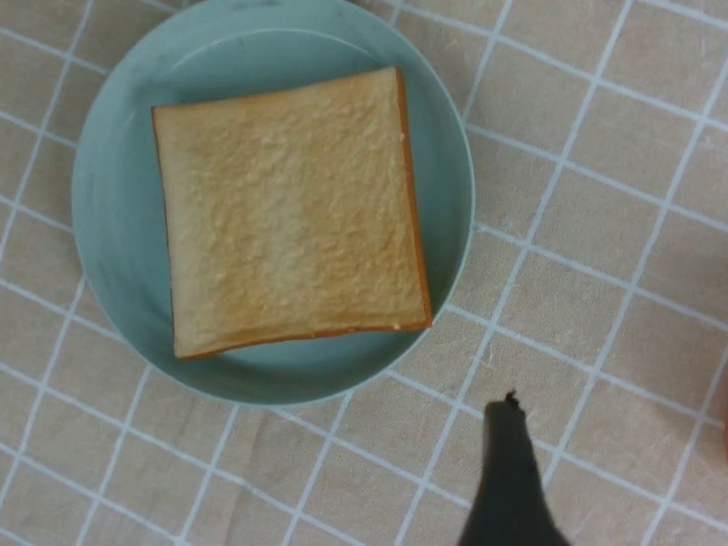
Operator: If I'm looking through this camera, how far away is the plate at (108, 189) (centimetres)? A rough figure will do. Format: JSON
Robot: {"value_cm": 33}
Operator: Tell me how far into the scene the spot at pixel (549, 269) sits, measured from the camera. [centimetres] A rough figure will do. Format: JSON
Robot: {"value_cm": 32}
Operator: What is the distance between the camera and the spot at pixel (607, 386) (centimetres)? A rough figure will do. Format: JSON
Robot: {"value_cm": 31}
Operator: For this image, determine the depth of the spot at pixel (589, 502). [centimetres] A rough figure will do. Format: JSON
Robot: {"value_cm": 31}
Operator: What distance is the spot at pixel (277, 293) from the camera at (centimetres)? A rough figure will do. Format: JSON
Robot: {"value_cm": 29}
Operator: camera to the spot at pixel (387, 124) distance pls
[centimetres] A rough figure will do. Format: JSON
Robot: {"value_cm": 29}
